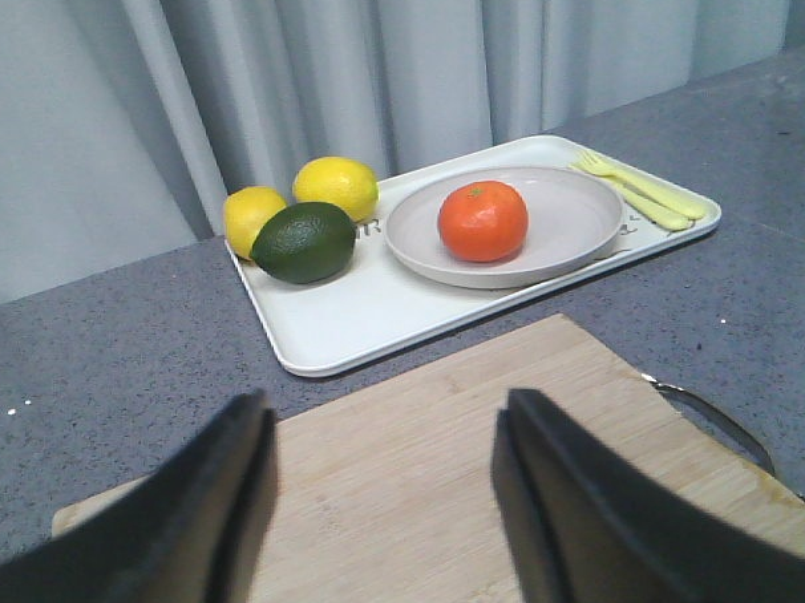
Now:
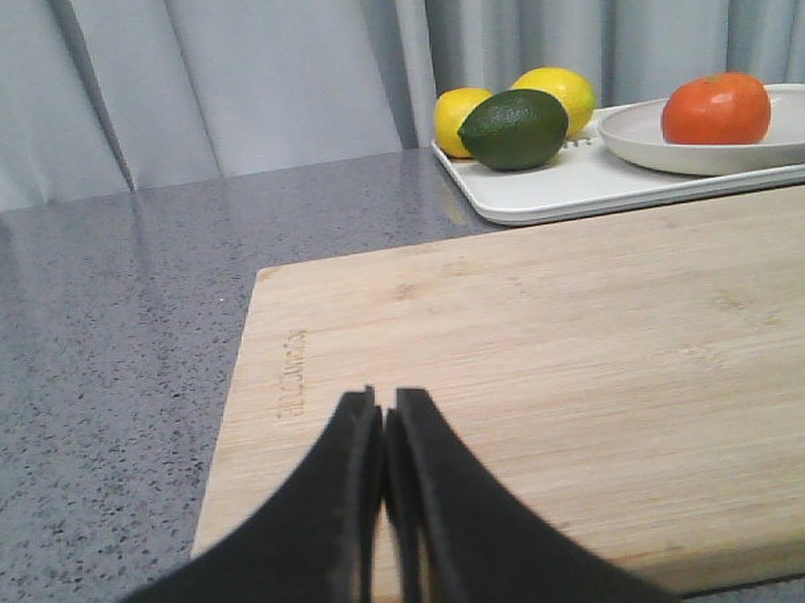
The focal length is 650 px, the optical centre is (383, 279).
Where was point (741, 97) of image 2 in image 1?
[501, 213]
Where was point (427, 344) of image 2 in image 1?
out of view
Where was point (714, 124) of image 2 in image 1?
[482, 239]
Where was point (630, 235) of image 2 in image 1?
[421, 408]
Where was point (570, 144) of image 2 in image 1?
[361, 230]
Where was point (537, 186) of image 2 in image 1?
[335, 309]
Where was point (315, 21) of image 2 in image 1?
[71, 130]
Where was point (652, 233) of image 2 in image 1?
[440, 403]
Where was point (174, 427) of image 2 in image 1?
out of view
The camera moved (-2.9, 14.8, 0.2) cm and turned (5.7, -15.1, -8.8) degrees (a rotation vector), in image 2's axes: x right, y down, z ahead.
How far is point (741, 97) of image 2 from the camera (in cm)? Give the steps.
In image 1: (501, 213)
Lens distortion: small
Corrected for the turn = (501, 213) rotated by (-5.7, 15.1, 8.8) degrees = (695, 309)
Disparity in y = 309 - 97 = 212 px
Pixels from centre = 309 - 279 = 30 px
Depth = (focal length × move down - pixels from centre × move ahead) / disparity = (650 × 14.8 - 30 × 0.2) / 212 = (9620 - 6) / 212 = 9614 / 212 = 45.3 cm
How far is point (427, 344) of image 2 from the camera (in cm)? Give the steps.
In image 1: out of view, so can't triangulate
Estimated depth ≈ 27.6 cm
